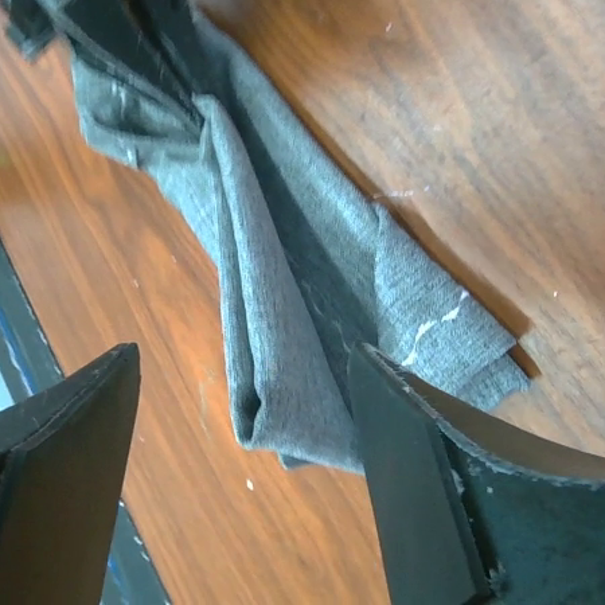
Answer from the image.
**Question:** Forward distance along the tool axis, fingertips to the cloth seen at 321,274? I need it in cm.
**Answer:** about 7.9 cm

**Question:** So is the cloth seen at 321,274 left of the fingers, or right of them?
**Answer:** right

